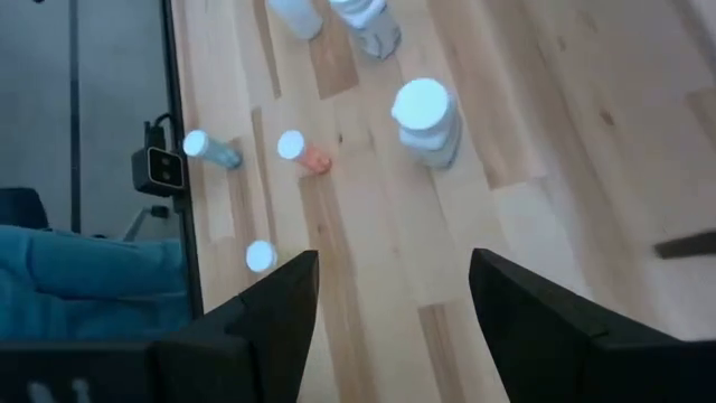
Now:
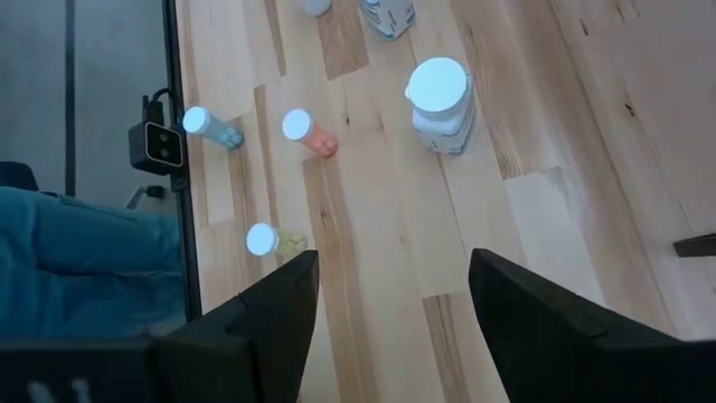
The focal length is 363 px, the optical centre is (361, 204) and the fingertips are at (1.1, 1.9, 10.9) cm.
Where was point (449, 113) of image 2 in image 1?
[434, 130]
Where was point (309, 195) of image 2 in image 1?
[306, 211]
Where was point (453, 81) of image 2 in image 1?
[435, 101]
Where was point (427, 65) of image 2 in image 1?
[411, 86]
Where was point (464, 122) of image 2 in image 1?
[450, 137]
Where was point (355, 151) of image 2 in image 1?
[348, 167]
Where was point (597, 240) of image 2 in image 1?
[583, 244]
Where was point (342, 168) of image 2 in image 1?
[337, 183]
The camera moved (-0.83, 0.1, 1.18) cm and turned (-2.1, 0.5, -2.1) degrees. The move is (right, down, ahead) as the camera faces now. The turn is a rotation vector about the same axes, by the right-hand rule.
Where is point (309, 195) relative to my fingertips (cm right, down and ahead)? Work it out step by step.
Same point in image 1: (306, 211)
Lens distortion: small
Corrected for the turn = (306, 211) rotated by (2.1, -0.5, 2.1) degrees = (303, 196)
Shift in x = 303 - 309 = -6 px, too small to triangulate
Depth: about 35.7 cm
Right of the camera = (x - centre x) * depth / focal length = (309 - 361) * 35.7 / 363 = -5.1 cm
Down from the camera = (y - centre y) * depth / focal length = (195 - 204) * 35.7 / 363 = -0.9 cm
Offset = (right, down, depth) - fingertips = (-5.1, -0.9, 35.7) - (1.1, 1.9, 10.9) = (-6.2, -2.8, 24.8) cm
If I closed now, would that point be between the fingertips? no
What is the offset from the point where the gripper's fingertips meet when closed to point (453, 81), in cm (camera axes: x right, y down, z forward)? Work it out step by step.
Same point in image 1: (435, 101)
Lens distortion: small
Corrected for the turn = (435, 101) rotated by (2.1, -0.5, 2.1) degrees = (437, 89)
Shift in x = 437 - 453 = -16 px
Pixels from centre = 437 - 361 = 76 px
Depth = (focal length * move right - pixels from centre * move ahead) / shift = (363 * (-0.83) - 76 * 1.18) / (-16) = (-301.29 - 89.68) / (-16) = -390.97 / (-16) = 24.4 cm
Right of the camera = (x - centre x) * depth / focal length = (453 - 361) * 24.4 / 363 = 6.2 cm
Down from the camera = (y - centre y) * depth / focal length = (81 - 204) * 24.4 / 363 = -8.3 cm
Offset = (right, down, depth) - fingertips = (6.2, -8.3, 24.4) - (1.1, 1.9, 10.9) = (5.1, -10.2, 13.5) cm
If I closed now, would that point be between the fingertips? no
